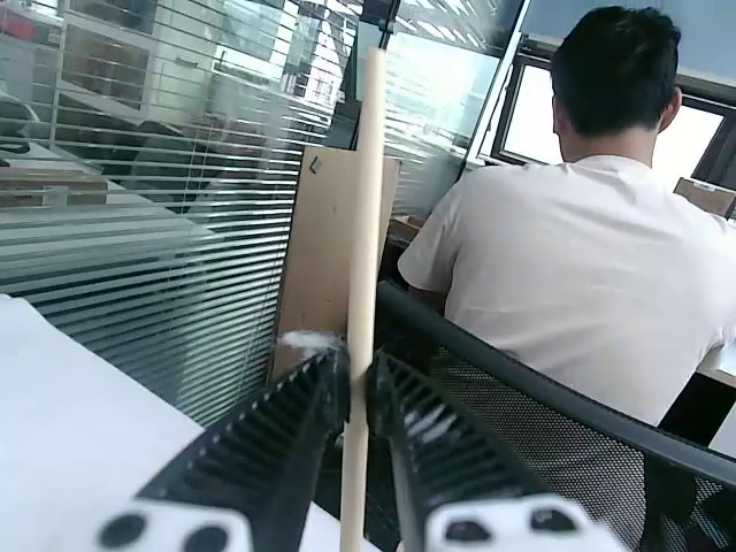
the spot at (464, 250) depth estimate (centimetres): 82.2
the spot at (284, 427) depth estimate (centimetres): 10.1
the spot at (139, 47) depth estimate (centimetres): 84.6
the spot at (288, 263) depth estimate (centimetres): 112.7
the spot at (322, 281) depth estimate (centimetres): 124.9
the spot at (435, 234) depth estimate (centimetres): 85.9
